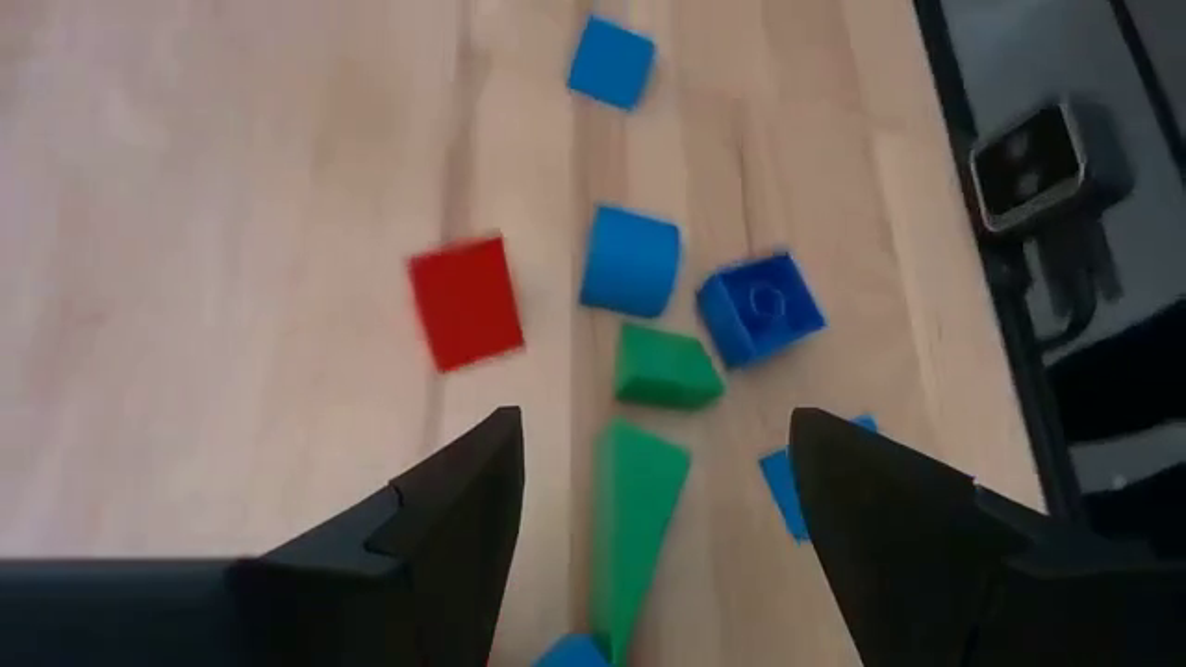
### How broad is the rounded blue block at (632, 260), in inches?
1.2

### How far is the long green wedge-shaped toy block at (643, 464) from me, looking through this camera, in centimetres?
17.0

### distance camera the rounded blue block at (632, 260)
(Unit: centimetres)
20.4

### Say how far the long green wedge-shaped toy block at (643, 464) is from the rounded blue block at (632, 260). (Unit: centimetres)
7.1

